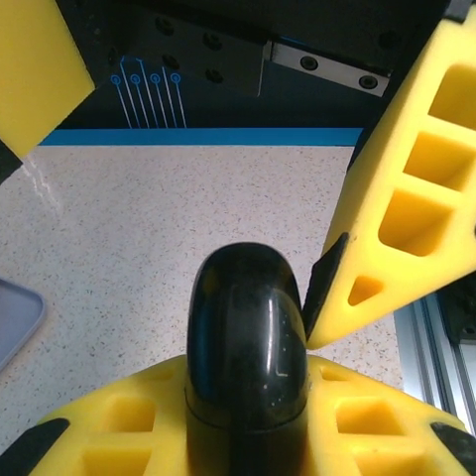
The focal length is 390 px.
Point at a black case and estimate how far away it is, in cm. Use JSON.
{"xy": [245, 317], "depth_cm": 5.9}
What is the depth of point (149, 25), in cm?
11.9
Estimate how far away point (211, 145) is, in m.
0.676
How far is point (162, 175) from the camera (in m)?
0.621
